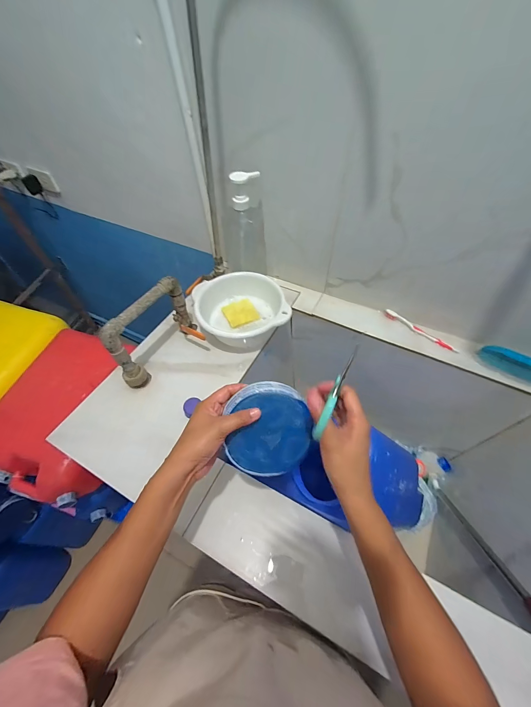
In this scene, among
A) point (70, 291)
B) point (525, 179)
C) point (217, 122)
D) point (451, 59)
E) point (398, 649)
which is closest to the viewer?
point (398, 649)

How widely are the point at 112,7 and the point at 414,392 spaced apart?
1.114 m

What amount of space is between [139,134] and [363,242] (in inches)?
29.67

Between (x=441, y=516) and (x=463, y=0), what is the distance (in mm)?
1028

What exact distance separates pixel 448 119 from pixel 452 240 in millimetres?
183

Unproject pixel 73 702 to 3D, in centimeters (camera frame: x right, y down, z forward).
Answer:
(-14.6, 26.5, 21.9)

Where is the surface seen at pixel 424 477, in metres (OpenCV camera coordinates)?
(0.482, 0.378, 0.874)

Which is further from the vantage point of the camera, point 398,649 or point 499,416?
point 499,416

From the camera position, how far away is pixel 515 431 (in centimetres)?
66.4

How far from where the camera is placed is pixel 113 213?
1.091 metres

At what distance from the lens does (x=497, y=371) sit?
2.030 ft

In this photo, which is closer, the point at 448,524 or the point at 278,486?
the point at 278,486

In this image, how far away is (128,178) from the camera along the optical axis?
0.969 metres

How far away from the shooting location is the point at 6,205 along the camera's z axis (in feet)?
4.084

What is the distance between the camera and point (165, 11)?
0.499m

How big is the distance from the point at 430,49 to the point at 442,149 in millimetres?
121

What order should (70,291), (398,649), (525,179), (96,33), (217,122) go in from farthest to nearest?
(70,291) > (96,33) > (217,122) > (525,179) > (398,649)

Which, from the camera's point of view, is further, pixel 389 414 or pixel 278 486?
pixel 389 414

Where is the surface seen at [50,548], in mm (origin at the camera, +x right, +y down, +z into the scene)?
(-747, 677, 1001)

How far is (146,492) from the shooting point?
0.324 meters

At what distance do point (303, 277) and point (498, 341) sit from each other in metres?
0.463

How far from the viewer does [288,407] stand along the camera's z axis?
0.368 m

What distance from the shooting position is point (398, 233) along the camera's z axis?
22.45 inches
